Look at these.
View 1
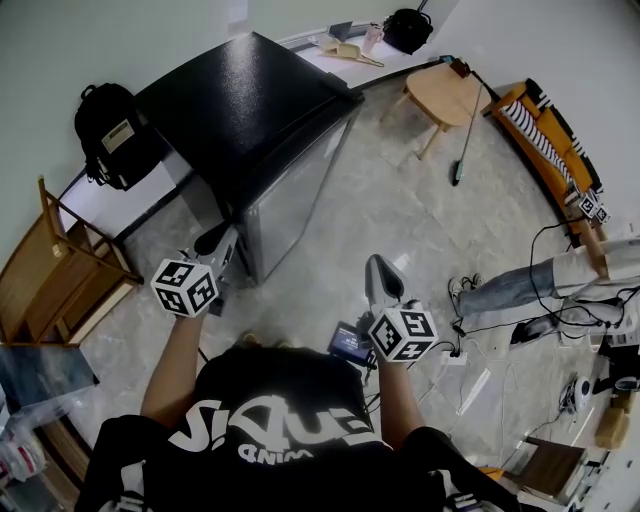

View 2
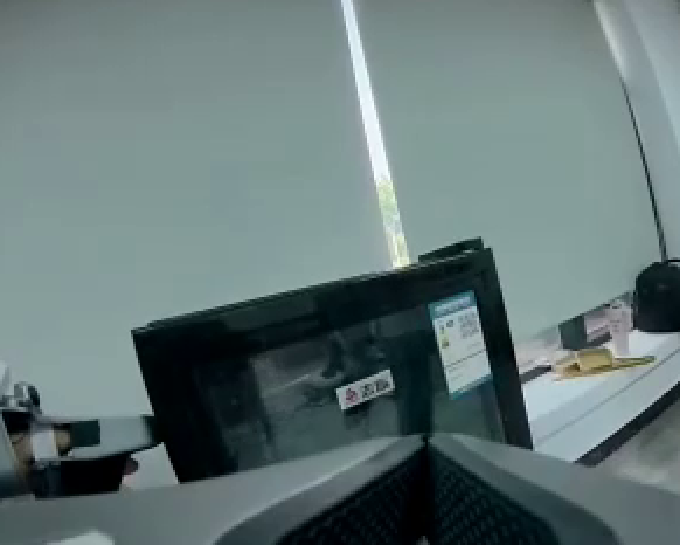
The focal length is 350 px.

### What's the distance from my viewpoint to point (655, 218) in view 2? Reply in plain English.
Point (655, 218) in view 2 lies at roughly 1.56 m from the camera.

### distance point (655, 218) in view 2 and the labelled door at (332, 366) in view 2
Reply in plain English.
Point (655, 218) in view 2 and the labelled door at (332, 366) in view 2 are 2.27 m apart.

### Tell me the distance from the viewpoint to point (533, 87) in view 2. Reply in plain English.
Seen from the camera, point (533, 87) in view 2 lies at a depth of 1.46 m.

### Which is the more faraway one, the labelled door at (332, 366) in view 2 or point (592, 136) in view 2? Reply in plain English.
Ranking the labelled door at (332, 366) in view 2 and point (592, 136) in view 2 by depth, the farther comes out as point (592, 136) in view 2.

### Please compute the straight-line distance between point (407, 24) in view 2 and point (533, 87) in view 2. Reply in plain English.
The distance from point (407, 24) in view 2 to point (533, 87) in view 2 is 0.70 m.

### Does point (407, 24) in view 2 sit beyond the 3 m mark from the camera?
Nope.

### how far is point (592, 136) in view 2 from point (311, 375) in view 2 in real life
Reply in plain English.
Point (592, 136) in view 2 lies at a distance from point (311, 375) in view 2 of about 1.97 m.

